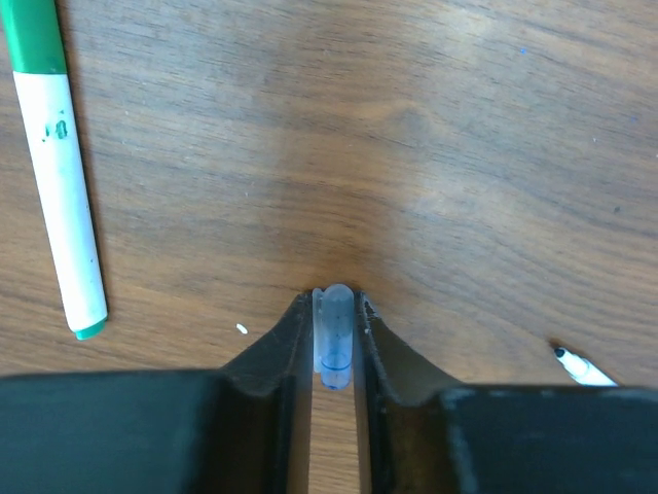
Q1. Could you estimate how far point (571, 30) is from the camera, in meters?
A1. Approximately 0.109 meters.

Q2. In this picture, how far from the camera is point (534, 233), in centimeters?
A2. Approximately 13.7 centimeters.

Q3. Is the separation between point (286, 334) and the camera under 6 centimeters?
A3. No.

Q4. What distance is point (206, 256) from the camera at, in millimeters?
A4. Approximately 144 millimeters.

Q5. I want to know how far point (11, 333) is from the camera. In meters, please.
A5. Approximately 0.163 meters.

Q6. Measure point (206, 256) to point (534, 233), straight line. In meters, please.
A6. Approximately 0.114 meters.

